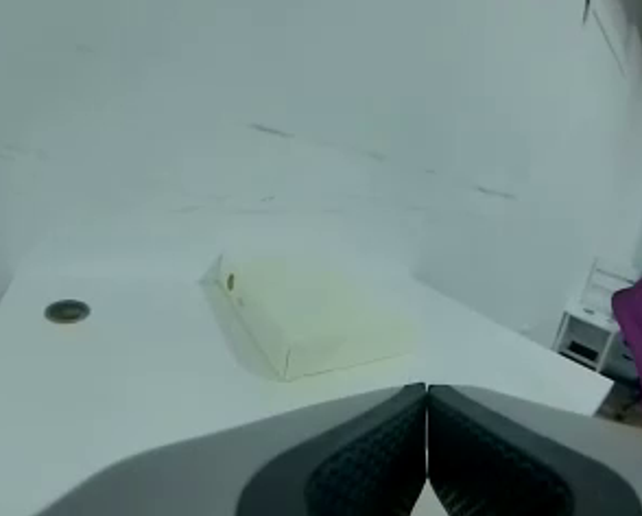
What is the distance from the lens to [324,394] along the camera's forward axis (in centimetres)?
42.8

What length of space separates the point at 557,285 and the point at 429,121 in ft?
5.20

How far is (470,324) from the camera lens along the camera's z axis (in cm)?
69.4

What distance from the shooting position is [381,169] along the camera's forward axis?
796mm

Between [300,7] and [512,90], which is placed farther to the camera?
[512,90]

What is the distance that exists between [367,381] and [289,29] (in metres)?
0.64

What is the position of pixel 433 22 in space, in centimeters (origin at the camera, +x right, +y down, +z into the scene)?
(25.7, -61.7, 70.7)

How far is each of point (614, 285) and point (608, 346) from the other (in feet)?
1.67

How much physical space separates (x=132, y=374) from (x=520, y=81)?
4.343 ft

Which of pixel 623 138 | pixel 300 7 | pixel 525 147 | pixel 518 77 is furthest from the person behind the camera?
pixel 623 138

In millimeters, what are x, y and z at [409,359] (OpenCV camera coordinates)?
(140, 172, 529)

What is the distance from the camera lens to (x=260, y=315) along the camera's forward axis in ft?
1.69

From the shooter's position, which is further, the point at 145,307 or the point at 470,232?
the point at 470,232

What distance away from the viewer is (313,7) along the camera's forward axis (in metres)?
0.58

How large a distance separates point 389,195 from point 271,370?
0.54 m

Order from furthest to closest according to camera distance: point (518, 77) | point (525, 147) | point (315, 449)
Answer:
point (525, 147)
point (518, 77)
point (315, 449)

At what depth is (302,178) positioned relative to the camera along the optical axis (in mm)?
711

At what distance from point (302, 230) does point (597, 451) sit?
71.5 centimetres

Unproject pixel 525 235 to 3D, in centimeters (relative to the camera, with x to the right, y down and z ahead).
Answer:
(89.3, -9.4, 127.0)

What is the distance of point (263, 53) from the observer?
1.905 ft

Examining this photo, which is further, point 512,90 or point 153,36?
point 512,90

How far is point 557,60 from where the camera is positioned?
1.01 meters

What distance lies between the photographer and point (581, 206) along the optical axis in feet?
5.13
